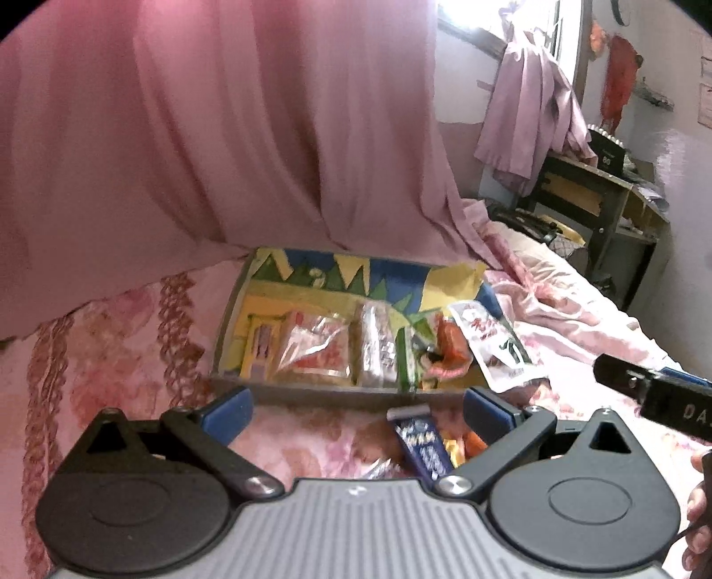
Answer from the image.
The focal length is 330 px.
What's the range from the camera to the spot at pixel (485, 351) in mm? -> about 331 millimeters
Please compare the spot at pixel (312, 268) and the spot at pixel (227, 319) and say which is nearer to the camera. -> the spot at pixel (227, 319)
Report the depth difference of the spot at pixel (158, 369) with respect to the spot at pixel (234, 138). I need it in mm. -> about -170 millimeters
